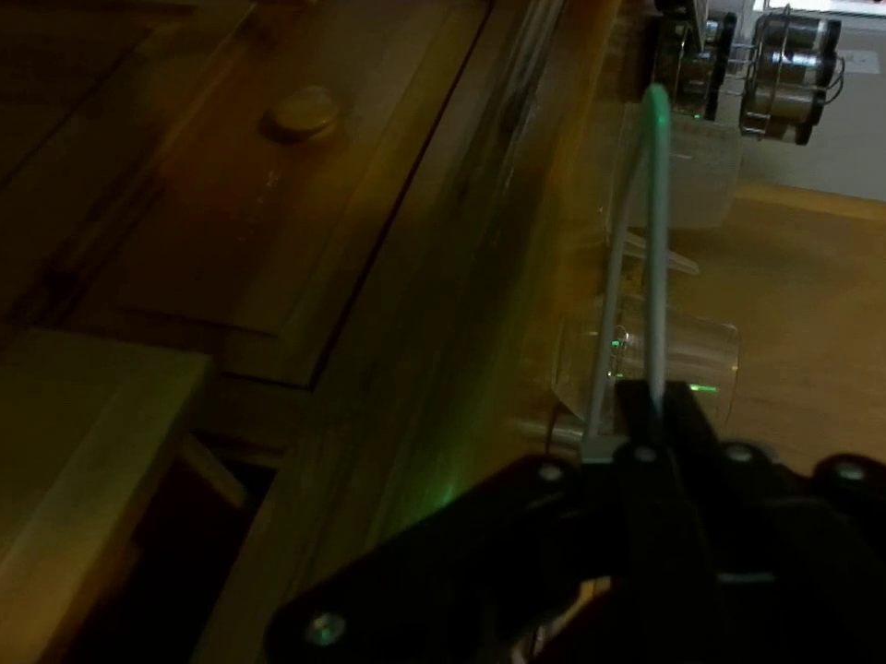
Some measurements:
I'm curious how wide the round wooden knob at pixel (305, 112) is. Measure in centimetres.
4.3 centimetres.
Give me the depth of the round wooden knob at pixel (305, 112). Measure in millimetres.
451 millimetres.
